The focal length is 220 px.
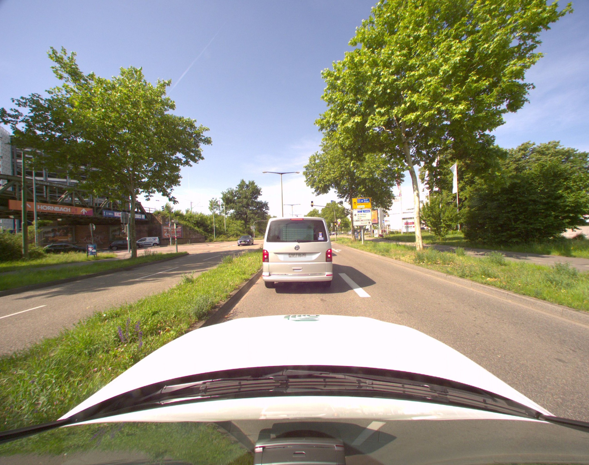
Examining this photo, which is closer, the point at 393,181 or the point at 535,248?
the point at 535,248

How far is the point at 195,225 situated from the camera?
168 ft

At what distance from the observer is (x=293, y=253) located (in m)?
5.58

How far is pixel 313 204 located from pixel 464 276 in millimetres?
26021

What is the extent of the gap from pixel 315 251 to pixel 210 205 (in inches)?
2447

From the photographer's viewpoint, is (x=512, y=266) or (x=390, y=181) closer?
(x=512, y=266)

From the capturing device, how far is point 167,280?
8.01 meters

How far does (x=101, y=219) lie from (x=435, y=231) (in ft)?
169

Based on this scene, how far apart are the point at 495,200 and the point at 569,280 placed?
478 inches

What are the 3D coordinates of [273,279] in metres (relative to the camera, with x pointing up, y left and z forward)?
(-1.17, 0.62, 5.44)

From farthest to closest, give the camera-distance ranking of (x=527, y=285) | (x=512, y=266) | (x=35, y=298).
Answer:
(x=512, y=266), (x=35, y=298), (x=527, y=285)

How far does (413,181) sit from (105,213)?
42620mm

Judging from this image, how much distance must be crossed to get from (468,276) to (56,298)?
11.8m

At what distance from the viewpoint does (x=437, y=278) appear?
7.07 metres

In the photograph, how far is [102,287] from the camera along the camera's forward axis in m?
7.54

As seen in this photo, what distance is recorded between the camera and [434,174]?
563 inches

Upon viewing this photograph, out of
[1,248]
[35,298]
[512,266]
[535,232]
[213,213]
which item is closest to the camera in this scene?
[35,298]

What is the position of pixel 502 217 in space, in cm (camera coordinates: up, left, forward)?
(84, -1259, 1359)

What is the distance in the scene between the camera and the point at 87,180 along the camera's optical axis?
1644 cm

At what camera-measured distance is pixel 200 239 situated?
49170 mm

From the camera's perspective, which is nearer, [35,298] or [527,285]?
[527,285]

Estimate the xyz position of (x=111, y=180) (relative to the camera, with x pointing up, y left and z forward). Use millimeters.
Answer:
(3573, 13461, 15812)

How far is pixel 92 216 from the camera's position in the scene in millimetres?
32492
